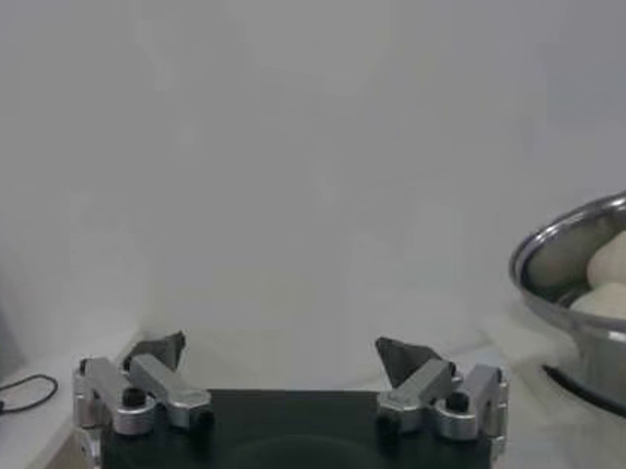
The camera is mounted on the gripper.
Question: Which sits closer to the camera, the point at <500, 460> or the point at <267, 26>, in this frame?
Answer: The point at <500, 460>.

Question: dist the point at <500, 460> to the point at <610, 88>?
Answer: Approximately 480mm.

Question: From this vantage point, how far off is the point at <497, 171>?
Answer: Approximately 697mm.

Question: What is the depth value of the point at <85, 49>?
Answer: Approximately 681mm.

